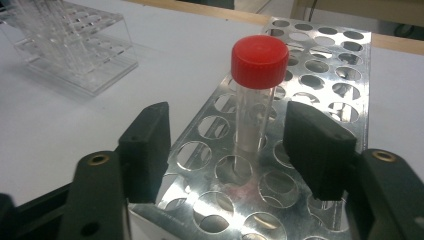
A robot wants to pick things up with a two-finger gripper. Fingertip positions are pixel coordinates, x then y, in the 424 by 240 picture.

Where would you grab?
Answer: [[207, 101], [301, 114]]

